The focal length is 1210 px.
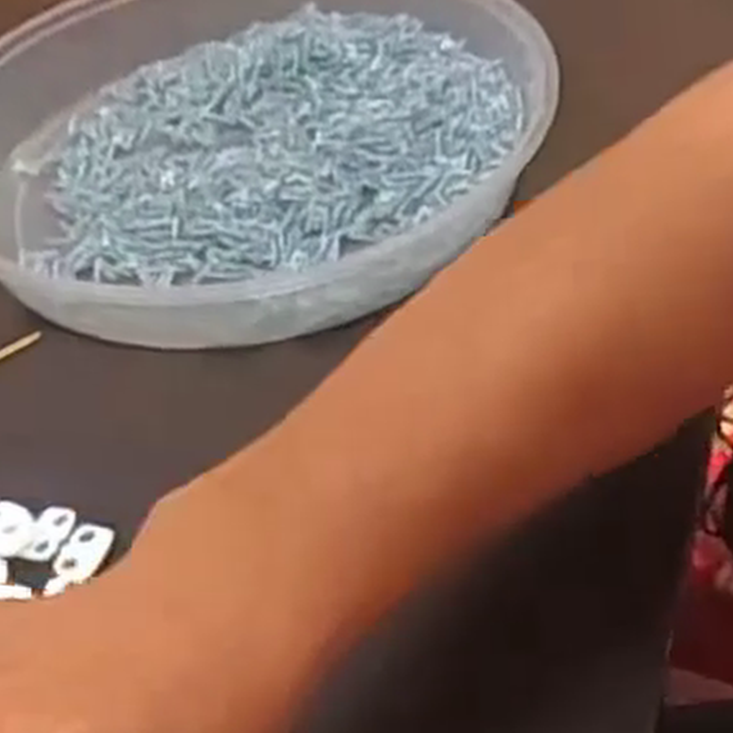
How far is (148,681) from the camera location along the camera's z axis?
21.3cm

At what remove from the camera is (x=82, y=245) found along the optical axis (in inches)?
17.81

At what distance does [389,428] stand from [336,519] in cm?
2.6

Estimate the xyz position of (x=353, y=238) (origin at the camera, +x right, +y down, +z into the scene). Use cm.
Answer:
(-0.5, -4.5, 43.5)

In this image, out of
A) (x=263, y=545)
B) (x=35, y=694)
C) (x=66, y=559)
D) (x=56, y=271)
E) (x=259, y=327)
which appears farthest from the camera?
(x=56, y=271)

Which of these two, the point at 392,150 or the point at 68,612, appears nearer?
the point at 68,612

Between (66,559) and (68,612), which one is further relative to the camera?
(66,559)

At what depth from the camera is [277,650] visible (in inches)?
8.83

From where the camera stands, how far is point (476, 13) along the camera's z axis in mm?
495

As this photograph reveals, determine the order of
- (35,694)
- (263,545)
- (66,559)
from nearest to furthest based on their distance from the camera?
(35,694) < (263,545) < (66,559)

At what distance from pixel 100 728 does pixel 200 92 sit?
0.361m

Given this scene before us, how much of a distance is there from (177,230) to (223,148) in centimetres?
5.3

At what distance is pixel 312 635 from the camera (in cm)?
22.8

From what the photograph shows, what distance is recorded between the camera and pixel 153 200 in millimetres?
460

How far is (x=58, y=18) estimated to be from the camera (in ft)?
1.700

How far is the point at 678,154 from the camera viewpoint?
0.297 meters

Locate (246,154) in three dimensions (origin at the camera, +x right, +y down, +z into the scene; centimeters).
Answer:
(-4.6, -8.1, 47.4)

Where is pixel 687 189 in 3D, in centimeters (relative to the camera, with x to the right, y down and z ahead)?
(7.6, -4.2, 29.0)

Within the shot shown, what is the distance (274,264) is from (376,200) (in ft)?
0.151

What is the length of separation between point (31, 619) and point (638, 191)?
174 mm

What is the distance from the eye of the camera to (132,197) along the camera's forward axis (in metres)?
0.467

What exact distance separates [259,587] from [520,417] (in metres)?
0.069

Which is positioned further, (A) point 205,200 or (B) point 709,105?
(A) point 205,200
